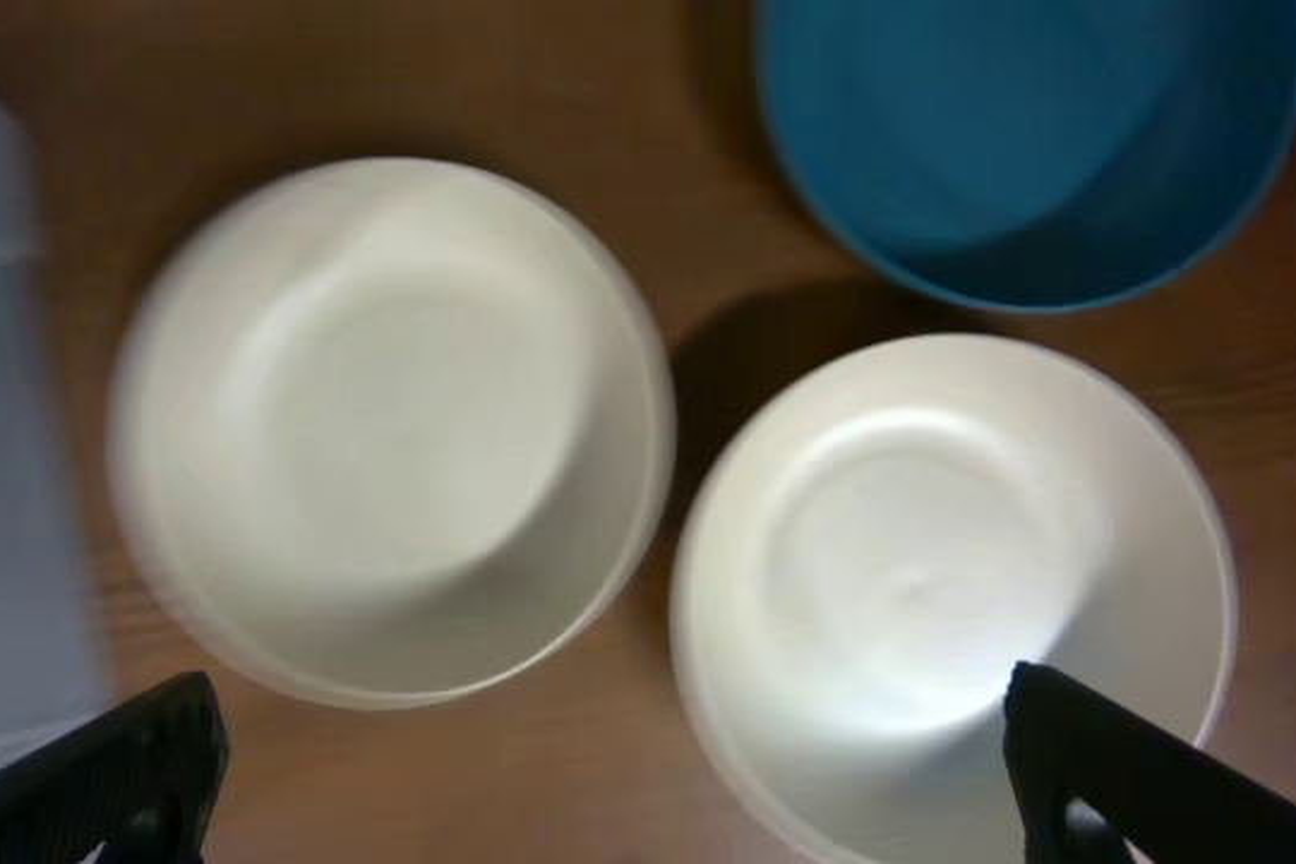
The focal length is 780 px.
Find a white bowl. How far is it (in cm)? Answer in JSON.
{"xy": [392, 454], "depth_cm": 33.0}
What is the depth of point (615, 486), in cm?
32.1
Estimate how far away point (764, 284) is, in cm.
33.2
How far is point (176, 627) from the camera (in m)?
0.331
